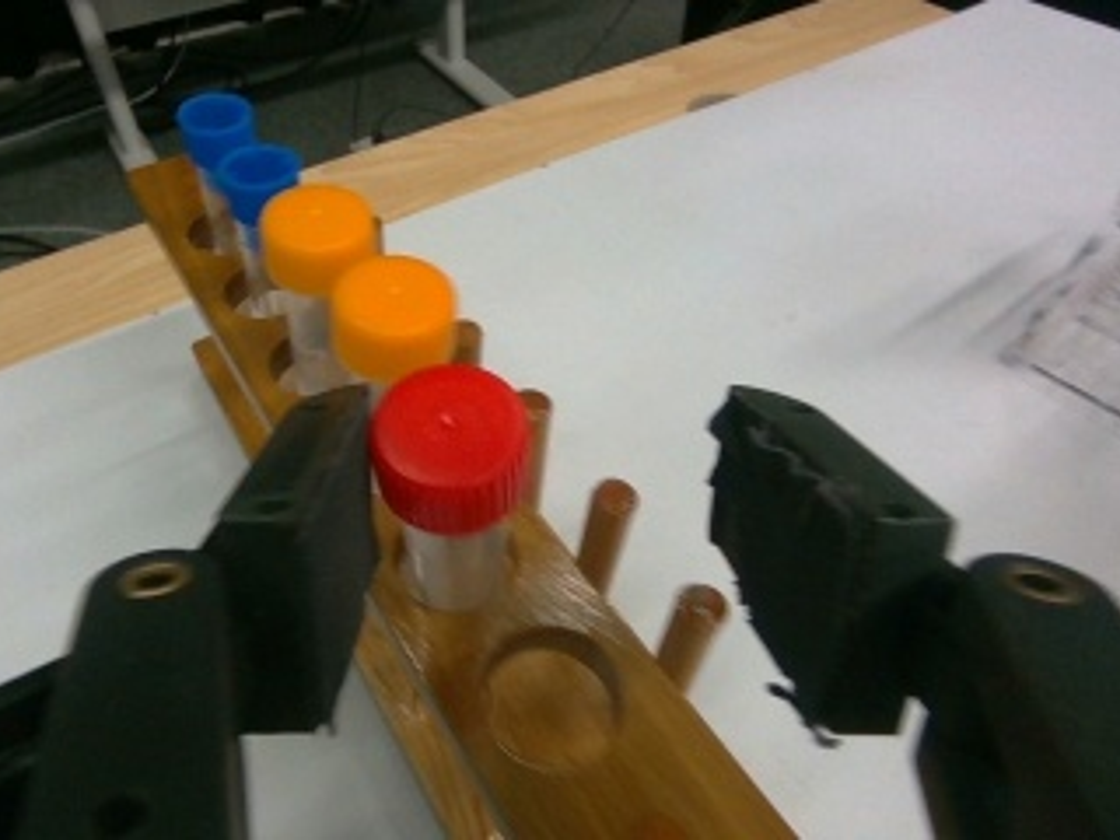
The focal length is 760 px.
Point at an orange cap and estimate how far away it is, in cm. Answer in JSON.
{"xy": [320, 225], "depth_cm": 13.8}
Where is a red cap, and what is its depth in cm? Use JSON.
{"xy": [446, 432], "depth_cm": 9.2}
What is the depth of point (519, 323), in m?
0.307
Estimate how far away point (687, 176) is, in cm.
37.8
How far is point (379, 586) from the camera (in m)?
0.135
